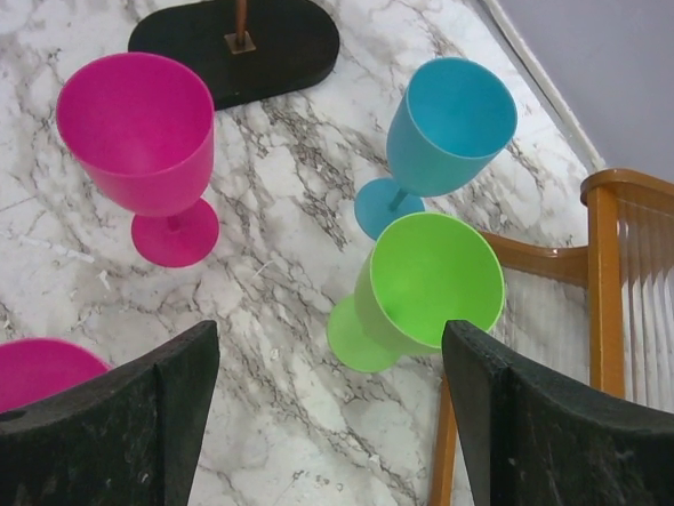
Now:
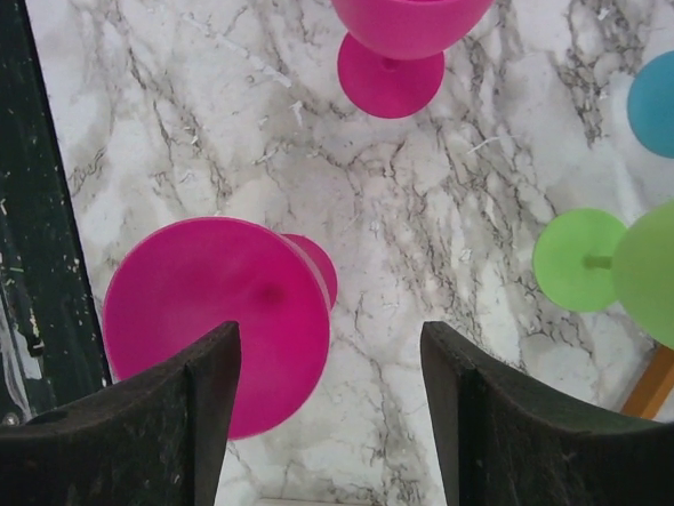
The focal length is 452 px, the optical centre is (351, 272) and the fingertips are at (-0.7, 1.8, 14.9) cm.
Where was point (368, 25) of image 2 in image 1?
[139, 198]
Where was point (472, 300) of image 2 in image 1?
[291, 389]
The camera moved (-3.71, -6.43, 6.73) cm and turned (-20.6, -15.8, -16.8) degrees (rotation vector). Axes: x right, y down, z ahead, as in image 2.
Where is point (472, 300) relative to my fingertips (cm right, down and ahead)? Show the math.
In image 1: (291, 389)
Lens distortion: small
Without the rotation = (291, 389) rotated by (20.6, 15.8, 16.8) degrees = (409, 222)
Shift in y = 222 − 300 = -78 px
Pixels from centre = 222 − 272 = -50 px
Depth = (focal length × move down − pixels from centre × move ahead) / shift = (452 × (-6.43) − (-50) × 6.73) / (-78) = (-2906.36 − (-336.5)) / (-78) = -2569.86 / (-78) = 32.9 cm
Right of the camera = (x − centre x) × depth / focal length = (472 − 351) × 32.9 / 452 = 8.8 cm
Down from the camera = (y − centre y) × depth / focal length = (300 − 272) × 32.9 / 452 = 2.0 cm
From the fingertips = (right, down, depth) − fingertips = (8.8, 2.0, 32.9) − (-0.7, 1.8, 14.9) = (9.5, 0.2, 18.0) cm
Between the fingers? no
